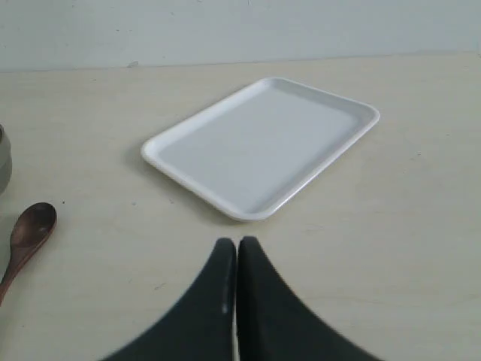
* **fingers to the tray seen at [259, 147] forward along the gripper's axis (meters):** 0.319
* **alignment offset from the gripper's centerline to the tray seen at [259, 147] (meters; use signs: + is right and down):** (+0.029, +0.063)
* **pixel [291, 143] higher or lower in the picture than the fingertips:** higher
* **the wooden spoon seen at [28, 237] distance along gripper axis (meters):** 0.195
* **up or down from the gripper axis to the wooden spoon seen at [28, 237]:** down
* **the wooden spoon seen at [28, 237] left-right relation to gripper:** left
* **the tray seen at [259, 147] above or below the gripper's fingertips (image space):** above
